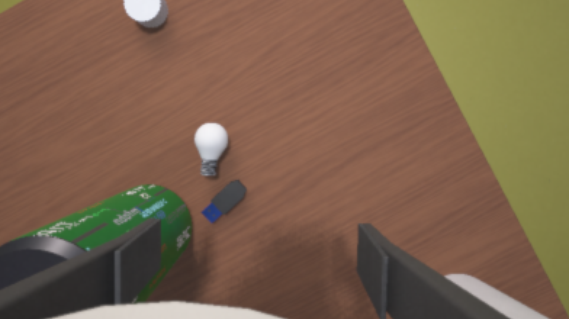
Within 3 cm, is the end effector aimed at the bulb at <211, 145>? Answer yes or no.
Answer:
no
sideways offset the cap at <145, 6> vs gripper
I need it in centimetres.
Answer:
left: 8.8 cm
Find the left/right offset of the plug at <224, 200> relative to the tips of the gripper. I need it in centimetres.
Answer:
left: 3.4 cm
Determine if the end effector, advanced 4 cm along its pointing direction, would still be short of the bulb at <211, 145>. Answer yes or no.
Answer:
yes
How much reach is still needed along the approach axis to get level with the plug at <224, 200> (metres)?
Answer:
0.095 m
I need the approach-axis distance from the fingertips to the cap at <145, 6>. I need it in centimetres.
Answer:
8.9 cm
